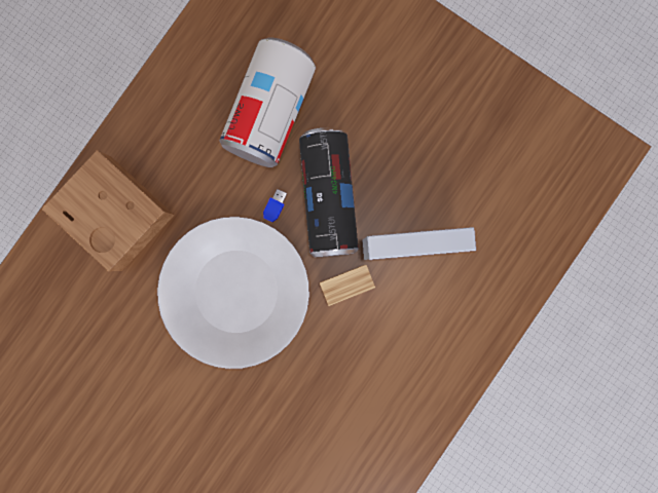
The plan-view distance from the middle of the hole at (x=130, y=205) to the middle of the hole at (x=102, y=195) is 0.032m.
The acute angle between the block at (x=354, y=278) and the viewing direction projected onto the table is 71°.
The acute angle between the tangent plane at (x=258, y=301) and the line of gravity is 90°.
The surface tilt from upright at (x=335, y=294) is 90°.
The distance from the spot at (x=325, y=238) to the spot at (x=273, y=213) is 0.080m.
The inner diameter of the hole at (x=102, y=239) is 0.028m.
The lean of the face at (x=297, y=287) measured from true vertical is 60°.
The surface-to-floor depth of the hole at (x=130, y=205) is 0.004m.
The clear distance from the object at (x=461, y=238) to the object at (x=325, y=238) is 0.007m.
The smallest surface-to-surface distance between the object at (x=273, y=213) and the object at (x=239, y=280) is 0.017m.
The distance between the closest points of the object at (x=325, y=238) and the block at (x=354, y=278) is 0.016m.
